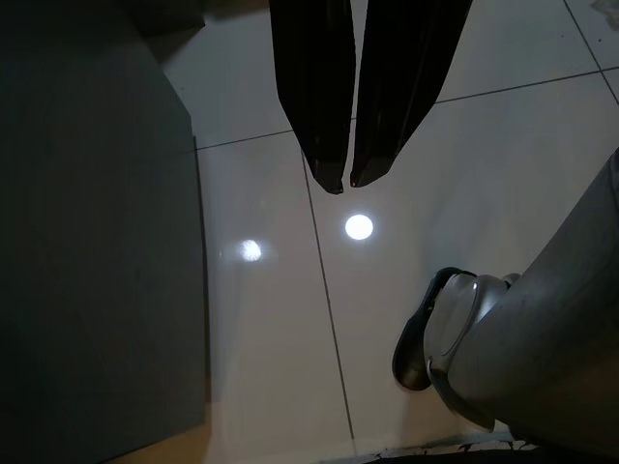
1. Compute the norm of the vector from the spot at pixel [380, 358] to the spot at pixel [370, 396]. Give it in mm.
60
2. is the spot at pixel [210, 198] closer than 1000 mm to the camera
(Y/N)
Y
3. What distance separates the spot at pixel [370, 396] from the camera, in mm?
592
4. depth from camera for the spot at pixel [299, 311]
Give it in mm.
636
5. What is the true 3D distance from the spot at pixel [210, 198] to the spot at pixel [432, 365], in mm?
492
